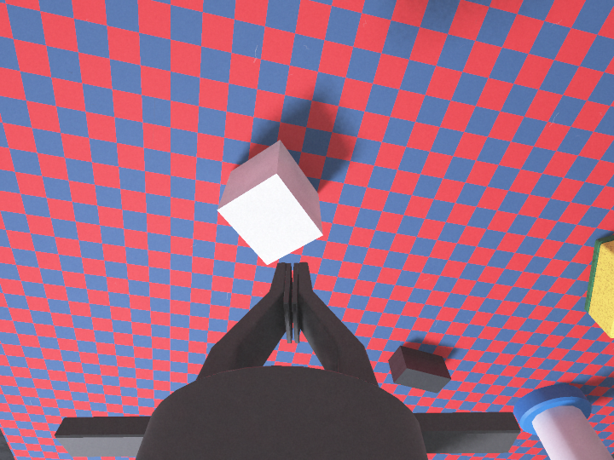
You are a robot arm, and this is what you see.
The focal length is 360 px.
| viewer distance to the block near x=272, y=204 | 9 inches. |
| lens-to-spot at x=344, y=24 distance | 9 inches. |
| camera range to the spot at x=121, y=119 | 10 inches. |
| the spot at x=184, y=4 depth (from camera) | 9 inches. |
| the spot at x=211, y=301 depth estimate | 15 inches. |
